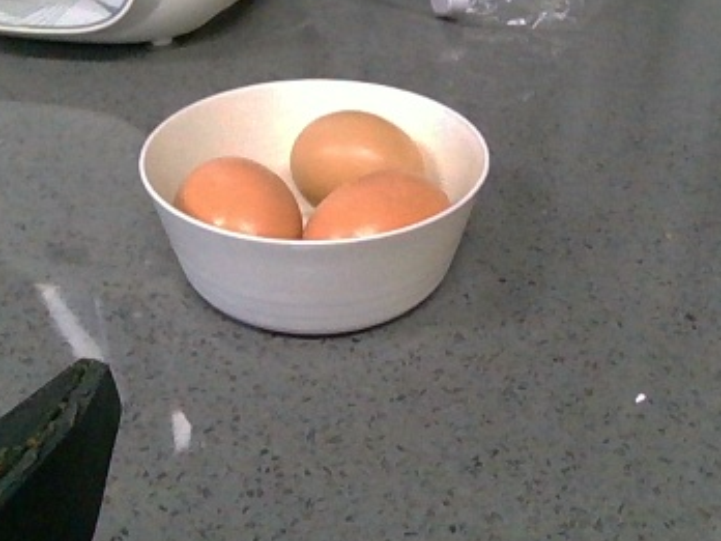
<question>side-to-side offset of the white bowl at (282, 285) from fingertips
No need to be exact.</question>
<answer>4 cm to the left</answer>
<question>side-to-side offset of the egg at (228, 191) from fingertips
No need to be exact.</question>
<answer>6 cm to the left</answer>
<question>How far must the end effector move forward until its tips are level with the white bowl? No need to be exact.</question>
<answer>13 cm</answer>
<question>What forward distance along the approach axis separates the fingertips from the egg at (228, 191)? No need to be exact.</question>
<answer>16 cm</answer>
